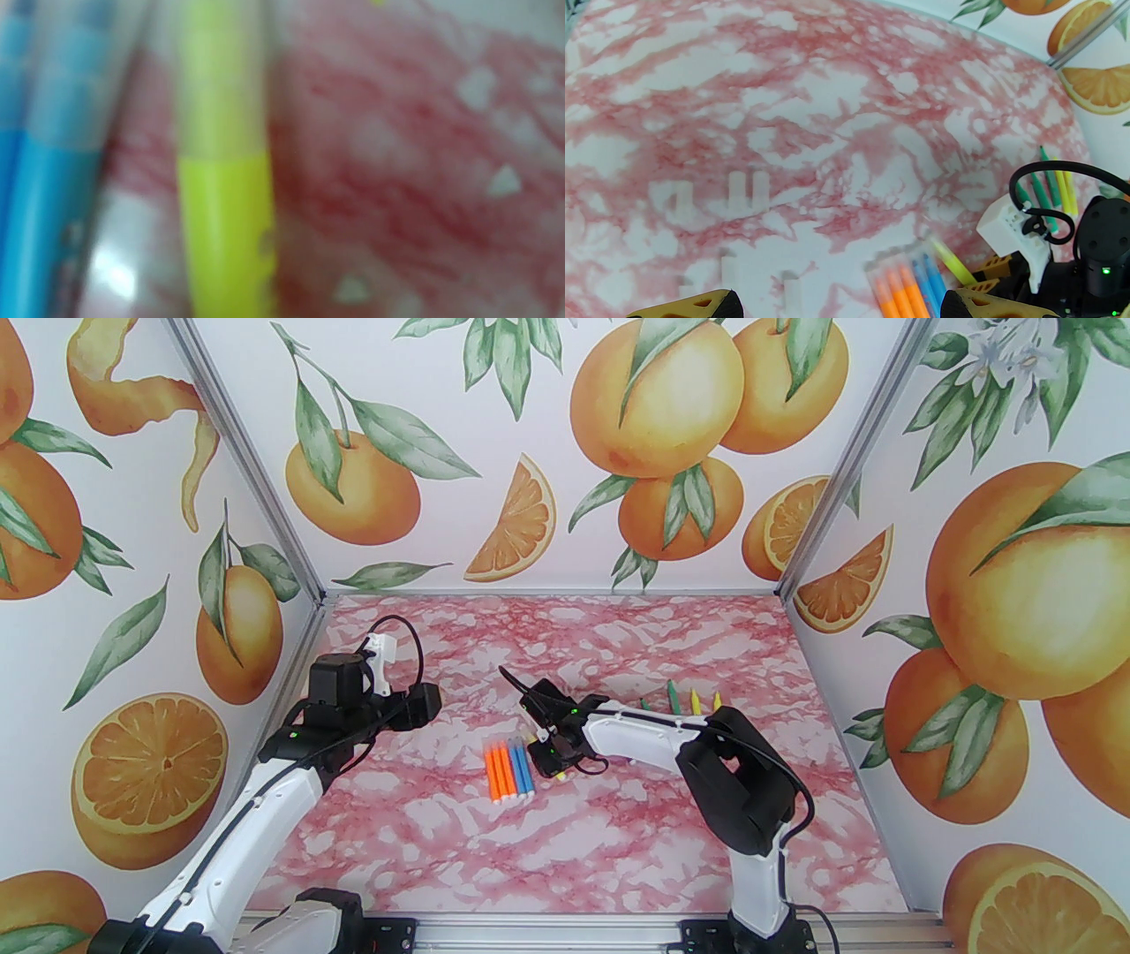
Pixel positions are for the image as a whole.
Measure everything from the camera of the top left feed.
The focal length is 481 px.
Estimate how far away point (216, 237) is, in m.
0.076
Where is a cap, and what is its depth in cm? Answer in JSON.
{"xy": [217, 54], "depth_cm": 7.6}
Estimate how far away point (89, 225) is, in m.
0.090
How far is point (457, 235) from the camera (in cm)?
8.5
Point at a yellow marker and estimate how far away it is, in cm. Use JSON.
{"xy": [228, 247], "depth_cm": 7.6}
